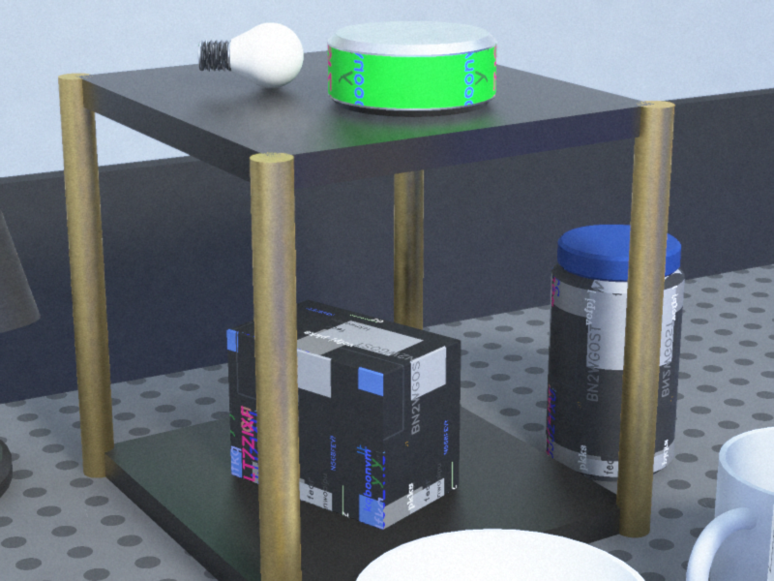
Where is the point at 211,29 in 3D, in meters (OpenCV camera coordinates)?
(-0.413, -0.614, 3.722)

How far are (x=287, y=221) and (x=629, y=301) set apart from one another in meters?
0.222

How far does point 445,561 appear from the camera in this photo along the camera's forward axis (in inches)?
30.39

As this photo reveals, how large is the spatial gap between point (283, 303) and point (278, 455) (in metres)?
0.073

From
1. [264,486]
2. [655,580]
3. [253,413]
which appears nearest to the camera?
[264,486]

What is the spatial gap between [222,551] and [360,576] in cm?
10.9

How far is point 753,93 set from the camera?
4.934 feet

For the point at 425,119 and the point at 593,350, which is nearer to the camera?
the point at 425,119

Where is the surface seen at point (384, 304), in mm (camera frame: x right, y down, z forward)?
(-2, 12, 1362)

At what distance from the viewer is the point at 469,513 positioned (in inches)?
33.72

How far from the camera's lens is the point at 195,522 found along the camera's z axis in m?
0.846

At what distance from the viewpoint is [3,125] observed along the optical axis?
3.850m

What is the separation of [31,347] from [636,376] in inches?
21.96

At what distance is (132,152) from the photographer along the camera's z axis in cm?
383.7

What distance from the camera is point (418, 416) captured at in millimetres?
842

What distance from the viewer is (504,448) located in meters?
0.939

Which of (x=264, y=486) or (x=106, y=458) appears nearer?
(x=264, y=486)
